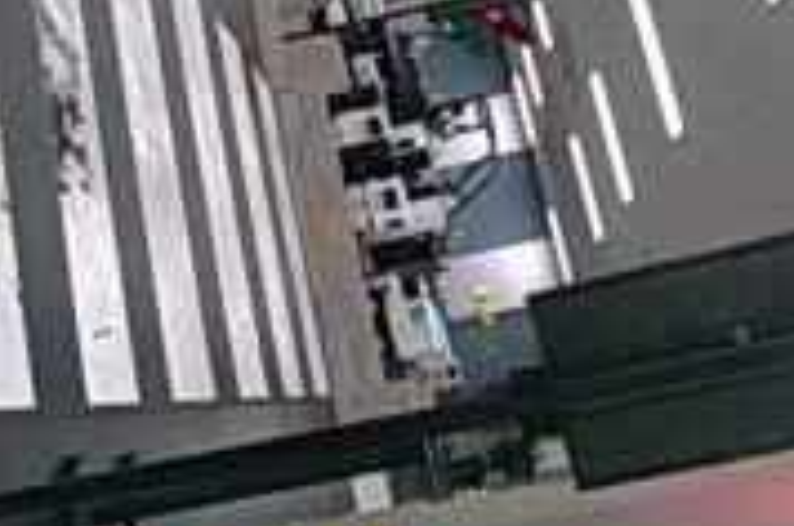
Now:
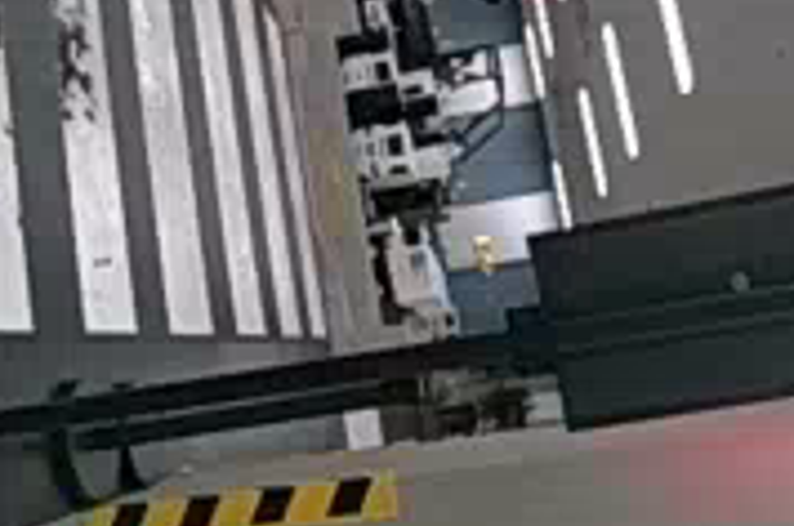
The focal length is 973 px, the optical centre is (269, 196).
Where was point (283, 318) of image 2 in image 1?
[285, 380]
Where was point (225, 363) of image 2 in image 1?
[227, 433]
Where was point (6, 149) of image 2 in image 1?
[4, 224]
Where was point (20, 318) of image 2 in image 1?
[22, 394]
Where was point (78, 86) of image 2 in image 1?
[73, 158]
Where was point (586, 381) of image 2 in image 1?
[592, 439]
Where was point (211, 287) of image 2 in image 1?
[212, 352]
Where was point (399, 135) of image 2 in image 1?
[393, 189]
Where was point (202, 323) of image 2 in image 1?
[205, 388]
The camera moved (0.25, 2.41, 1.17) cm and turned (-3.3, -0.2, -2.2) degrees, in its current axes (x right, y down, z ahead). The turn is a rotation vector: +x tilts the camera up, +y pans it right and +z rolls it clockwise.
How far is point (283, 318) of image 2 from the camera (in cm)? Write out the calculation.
In image 1: (285, 380)
Lens distortion: small
With the camera's turn undone = (285, 380) rotated by (3.3, 0.2, 2.2) degrees = (282, 323)
Disparity in y = 323 - 318 = 5 px, too small to triangulate
Depth: about 537.1 cm
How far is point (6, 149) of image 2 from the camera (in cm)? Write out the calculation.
In image 1: (4, 224)
Lens distortion: small
With the camera's turn undone = (4, 224) rotated by (3.3, 0.2, 2.2) degrees = (8, 158)
Disparity in y = 158 - 149 = 9 px, too small to triangulate
Depth: about 241.9 cm
